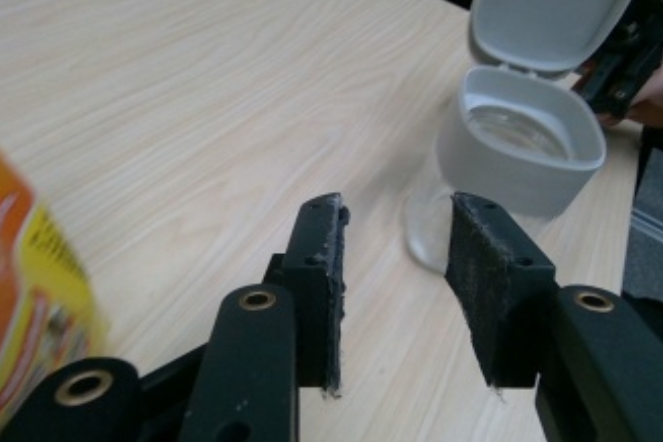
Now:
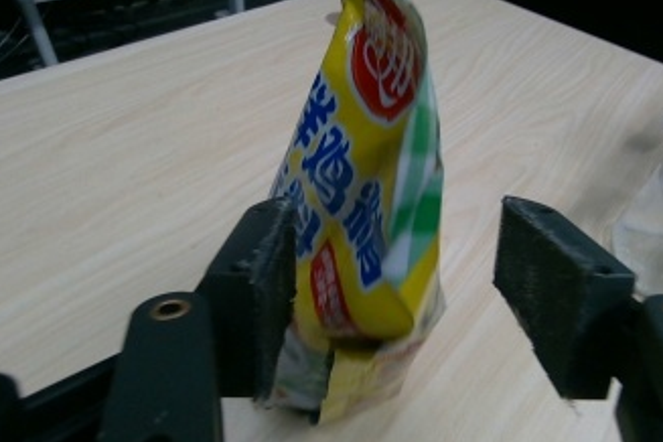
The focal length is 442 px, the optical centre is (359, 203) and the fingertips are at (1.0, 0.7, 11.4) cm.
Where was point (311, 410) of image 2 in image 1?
out of view
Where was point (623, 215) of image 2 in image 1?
[416, 185]
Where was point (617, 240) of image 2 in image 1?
[411, 213]
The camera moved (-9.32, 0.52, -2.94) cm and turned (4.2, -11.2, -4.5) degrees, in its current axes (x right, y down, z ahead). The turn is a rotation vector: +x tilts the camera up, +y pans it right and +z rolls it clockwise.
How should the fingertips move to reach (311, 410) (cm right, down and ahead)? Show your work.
In image 1: out of view, so can't triangulate
Depth ≈ 19.9 cm
Right of the camera = (x − centre x) × depth / focal length = (311 − 359) × 19.9 / 442 = -2.2 cm
Down from the camera = (y − centre y) × depth / focal length = (410 − 203) × 19.9 / 442 = 9.3 cm
From the fingertips = (right, down, depth) − fingertips = (-2.2, 9.3, 19.9) − (1.0, 0.7, 11.4) = (-3.2, 8.6, 8.5) cm
Between the fingers? no
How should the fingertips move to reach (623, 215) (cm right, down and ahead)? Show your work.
In image 1: (416, 185)
Lens distortion: small
Without the rotation = (416, 185) rotated by (-4.2, 11.2, 4.5) degrees = (507, 226)
Disparity in x = 507 − 623 = -116 px
Pixels from centre = 507 − 359 = 148 px
Depth = (focal length × move right − pixels from centre × move ahead) / disparity = (442 × (-9.32) − 148 × (-2.94)) / (-116) = (-4119.44 − (-435.12)) / (-116) = -3684.32 / (-116) = 31.8 cm
Right of the camera ≈ 19.2 cm
Down from the camera ≈ 0.9 cm
From the fingertips = (right, down, depth) − fingertips = (19.2, 0.9, 31.8) − (1.0, 0.7, 11.4) = (18.2, 0.2, 20.4) cm
Between the fingers? no
